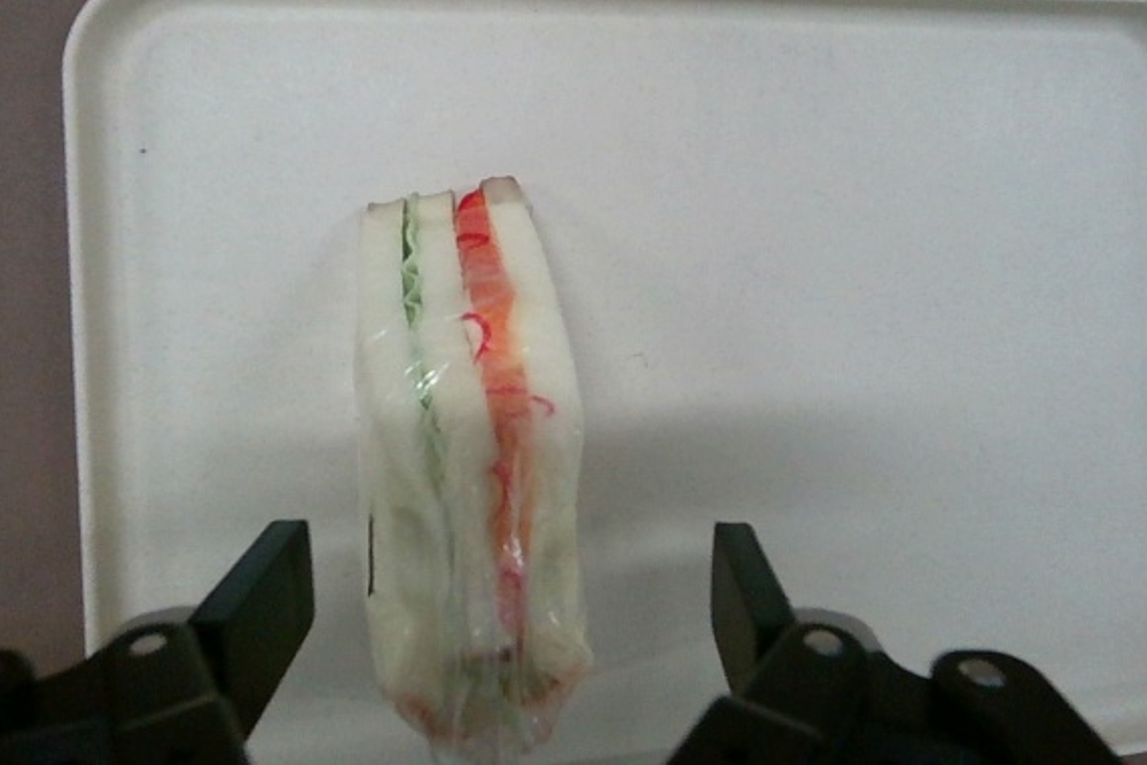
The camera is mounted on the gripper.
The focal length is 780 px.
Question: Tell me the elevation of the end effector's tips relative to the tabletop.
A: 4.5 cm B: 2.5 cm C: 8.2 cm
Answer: C: 8.2 cm

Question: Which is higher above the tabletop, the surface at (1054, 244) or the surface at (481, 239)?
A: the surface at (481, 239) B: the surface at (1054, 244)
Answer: A: the surface at (481, 239)

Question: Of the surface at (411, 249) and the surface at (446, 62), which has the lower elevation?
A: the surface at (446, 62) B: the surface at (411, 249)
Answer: A: the surface at (446, 62)

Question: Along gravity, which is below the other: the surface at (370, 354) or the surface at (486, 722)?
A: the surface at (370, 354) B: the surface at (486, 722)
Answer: A: the surface at (370, 354)

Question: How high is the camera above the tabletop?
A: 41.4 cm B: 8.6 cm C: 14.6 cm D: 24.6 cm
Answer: D: 24.6 cm

